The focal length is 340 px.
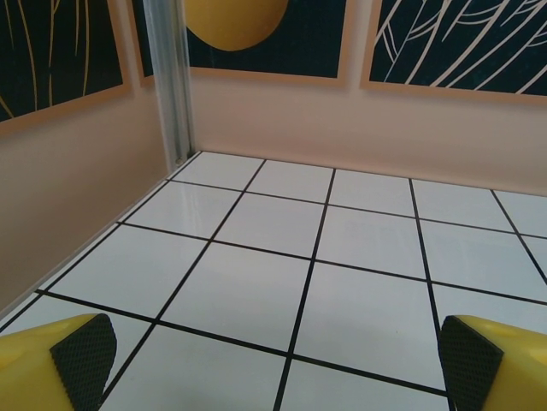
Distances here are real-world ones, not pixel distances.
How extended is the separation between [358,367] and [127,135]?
0.366 meters

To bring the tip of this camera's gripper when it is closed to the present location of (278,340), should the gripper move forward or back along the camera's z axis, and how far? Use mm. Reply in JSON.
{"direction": "forward", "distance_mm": 144}

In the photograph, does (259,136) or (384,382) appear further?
(259,136)

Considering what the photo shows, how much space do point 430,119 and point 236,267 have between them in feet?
1.064

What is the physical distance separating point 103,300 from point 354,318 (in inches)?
7.71

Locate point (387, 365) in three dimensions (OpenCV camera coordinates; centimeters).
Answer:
(7.7, 10.4, 22.3)

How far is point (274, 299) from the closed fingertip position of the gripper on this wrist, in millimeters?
180

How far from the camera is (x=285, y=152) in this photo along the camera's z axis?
0.514 meters

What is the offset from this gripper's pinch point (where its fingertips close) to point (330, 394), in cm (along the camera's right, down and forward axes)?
(3.4, 8.0, 11.2)

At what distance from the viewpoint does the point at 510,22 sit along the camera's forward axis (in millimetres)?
371

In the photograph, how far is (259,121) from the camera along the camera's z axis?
50.5 cm

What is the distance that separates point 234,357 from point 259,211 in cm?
18.2

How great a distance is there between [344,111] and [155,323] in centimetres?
35.9

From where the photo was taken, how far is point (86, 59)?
0.352 meters

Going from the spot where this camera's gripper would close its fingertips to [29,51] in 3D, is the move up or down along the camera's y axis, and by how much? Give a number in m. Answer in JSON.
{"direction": "up", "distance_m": 0.169}

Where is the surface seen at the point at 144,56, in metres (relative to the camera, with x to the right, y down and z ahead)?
(-0.167, -0.199, 0.442)

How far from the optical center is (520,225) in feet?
1.195

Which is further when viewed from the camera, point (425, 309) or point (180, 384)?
point (425, 309)

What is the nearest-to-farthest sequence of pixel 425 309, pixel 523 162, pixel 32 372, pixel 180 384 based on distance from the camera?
pixel 32 372
pixel 180 384
pixel 425 309
pixel 523 162

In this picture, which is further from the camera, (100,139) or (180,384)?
(100,139)

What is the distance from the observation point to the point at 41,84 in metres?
0.305

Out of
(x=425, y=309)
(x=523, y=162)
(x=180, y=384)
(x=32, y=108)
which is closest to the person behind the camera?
(x=180, y=384)

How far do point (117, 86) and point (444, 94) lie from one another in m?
0.401

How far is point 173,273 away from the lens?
0.292 m

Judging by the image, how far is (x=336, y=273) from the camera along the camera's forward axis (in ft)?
0.970

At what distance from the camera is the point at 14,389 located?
0.061 m

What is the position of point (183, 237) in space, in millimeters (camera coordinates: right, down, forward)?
(-88, 30, 335)
